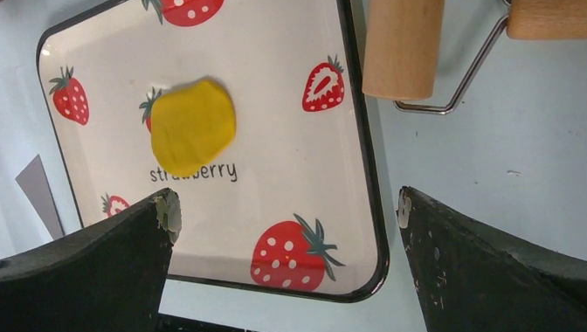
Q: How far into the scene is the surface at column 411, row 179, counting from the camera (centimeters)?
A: It's roughly 25.1 centimeters from the lens.
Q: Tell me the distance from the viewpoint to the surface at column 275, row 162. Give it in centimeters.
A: Approximately 29.6 centimeters.
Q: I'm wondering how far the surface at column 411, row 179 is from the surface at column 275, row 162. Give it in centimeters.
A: Approximately 10.4 centimeters.
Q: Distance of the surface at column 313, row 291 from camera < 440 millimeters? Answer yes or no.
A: yes
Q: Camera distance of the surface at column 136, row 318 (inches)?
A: The surface at column 136, row 318 sits about 4.3 inches away.
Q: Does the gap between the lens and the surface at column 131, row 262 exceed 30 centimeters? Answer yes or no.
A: no
